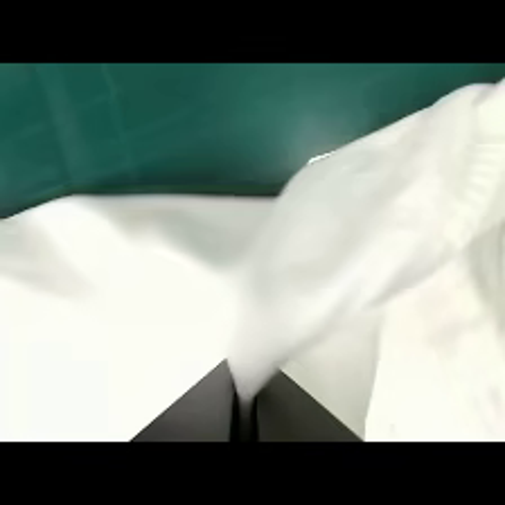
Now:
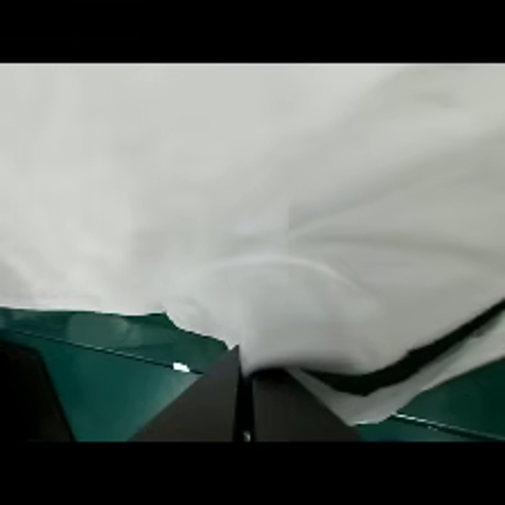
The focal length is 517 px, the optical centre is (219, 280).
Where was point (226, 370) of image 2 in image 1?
on the gripper
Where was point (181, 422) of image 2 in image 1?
on the gripper
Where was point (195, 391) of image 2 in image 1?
on the gripper
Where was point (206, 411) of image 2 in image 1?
on the gripper
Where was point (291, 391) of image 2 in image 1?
on the gripper
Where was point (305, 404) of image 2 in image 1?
on the gripper
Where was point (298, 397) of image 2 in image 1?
on the gripper
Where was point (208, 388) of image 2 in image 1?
on the gripper
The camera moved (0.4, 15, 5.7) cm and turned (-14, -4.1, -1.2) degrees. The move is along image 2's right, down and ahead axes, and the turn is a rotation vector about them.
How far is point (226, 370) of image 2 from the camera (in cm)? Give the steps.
In image 1: it moves with the camera, so can't triangulate
Depth by eye ≈ 14.6 cm
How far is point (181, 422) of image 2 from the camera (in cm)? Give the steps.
In image 1: it moves with the camera, so can't triangulate
Depth by eye ≈ 11.3 cm
